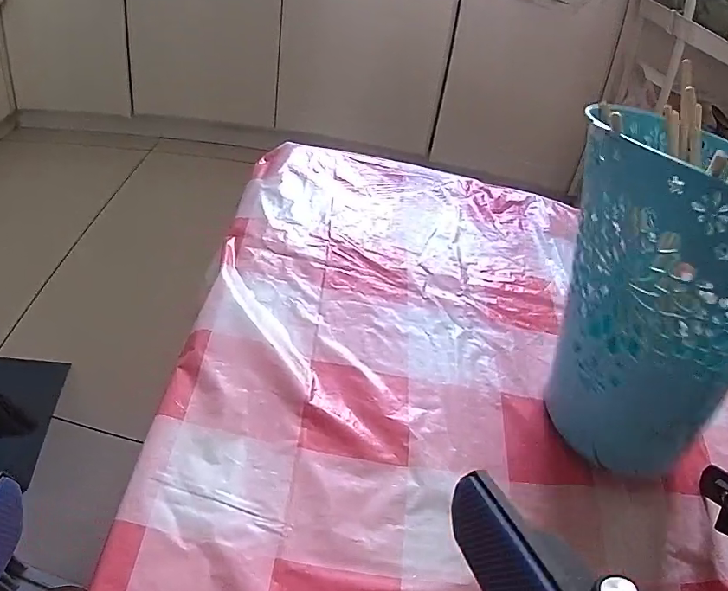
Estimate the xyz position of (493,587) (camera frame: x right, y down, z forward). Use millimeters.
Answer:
(29, 56, 92)

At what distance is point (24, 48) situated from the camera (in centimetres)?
105.1

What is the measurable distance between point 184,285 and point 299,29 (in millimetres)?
609

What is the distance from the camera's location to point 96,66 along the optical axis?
1.099 meters

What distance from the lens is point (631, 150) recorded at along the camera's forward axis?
201mm

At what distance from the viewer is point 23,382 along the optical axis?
67.1 centimetres

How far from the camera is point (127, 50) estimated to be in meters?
1.080

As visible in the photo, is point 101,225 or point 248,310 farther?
point 101,225

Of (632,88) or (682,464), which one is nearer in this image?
(682,464)

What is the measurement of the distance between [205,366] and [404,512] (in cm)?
12.2

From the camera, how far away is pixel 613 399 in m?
0.241

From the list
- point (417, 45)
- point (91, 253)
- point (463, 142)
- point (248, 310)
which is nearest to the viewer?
point (248, 310)

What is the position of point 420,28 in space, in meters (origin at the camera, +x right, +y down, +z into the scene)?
(0.146, -0.560, 1.034)

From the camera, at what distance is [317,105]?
3.852 ft

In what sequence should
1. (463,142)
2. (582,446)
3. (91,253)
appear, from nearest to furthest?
(582,446), (91,253), (463,142)

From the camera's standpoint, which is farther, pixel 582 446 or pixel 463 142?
pixel 463 142

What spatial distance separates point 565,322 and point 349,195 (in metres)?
0.198

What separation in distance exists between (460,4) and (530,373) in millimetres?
942

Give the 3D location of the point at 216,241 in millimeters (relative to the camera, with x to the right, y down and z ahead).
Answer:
(-282, -106, 1002)

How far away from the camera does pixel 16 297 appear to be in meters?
0.800

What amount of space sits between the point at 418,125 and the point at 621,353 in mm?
1041

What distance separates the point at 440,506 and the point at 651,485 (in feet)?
0.458

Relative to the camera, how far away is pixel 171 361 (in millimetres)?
778
